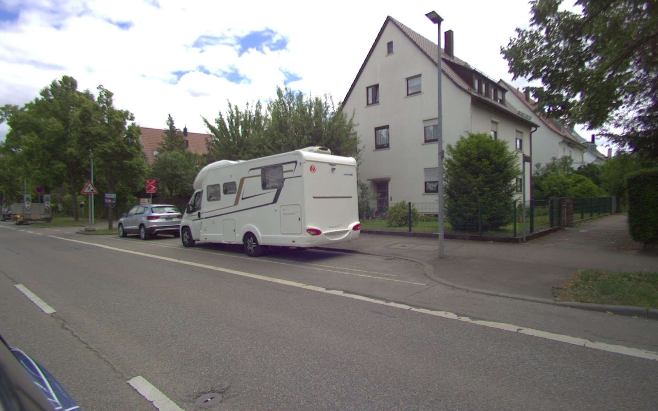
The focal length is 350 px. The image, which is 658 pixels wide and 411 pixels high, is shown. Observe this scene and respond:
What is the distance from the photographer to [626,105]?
627 cm

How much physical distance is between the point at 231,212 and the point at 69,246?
334 inches

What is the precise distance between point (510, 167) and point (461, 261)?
563cm

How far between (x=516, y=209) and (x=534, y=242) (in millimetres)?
2088

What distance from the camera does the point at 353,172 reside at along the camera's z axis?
1027cm

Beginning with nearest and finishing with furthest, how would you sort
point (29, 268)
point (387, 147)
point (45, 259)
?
point (29, 268) < point (45, 259) < point (387, 147)

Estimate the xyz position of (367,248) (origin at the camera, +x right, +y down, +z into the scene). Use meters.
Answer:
(1.18, 1.29, 10.90)

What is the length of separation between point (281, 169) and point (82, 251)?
27.5ft

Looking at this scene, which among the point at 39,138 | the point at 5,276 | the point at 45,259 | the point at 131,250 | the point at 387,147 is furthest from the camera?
the point at 39,138

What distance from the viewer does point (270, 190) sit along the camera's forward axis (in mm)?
9554

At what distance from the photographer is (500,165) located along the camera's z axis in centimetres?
1168

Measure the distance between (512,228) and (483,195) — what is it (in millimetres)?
1975

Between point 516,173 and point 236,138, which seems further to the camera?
point 236,138

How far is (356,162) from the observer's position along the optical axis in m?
10.4

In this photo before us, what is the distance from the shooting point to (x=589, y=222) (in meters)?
17.3

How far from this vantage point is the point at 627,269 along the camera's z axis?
21.4 feet

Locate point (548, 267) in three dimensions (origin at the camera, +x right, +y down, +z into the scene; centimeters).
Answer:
(447, 123, 727)

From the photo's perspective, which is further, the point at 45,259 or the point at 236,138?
the point at 236,138

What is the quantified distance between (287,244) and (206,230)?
12.9ft

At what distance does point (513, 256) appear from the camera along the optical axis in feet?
28.0

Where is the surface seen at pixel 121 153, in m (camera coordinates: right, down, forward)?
(-12.08, -2.92, 20.32)

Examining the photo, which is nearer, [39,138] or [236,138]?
[236,138]

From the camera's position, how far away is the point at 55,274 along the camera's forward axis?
790cm
